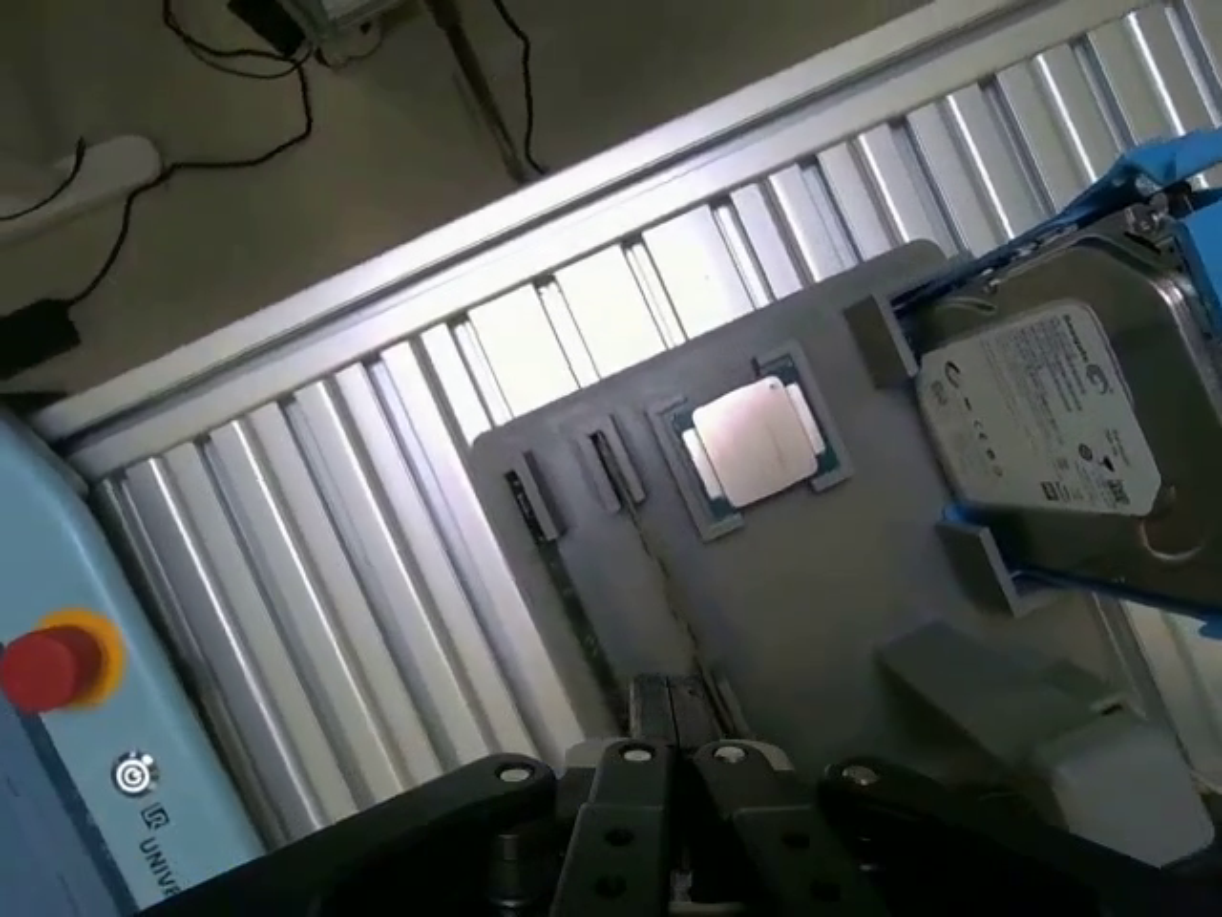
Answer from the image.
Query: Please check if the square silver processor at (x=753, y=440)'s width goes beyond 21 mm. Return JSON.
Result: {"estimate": true}
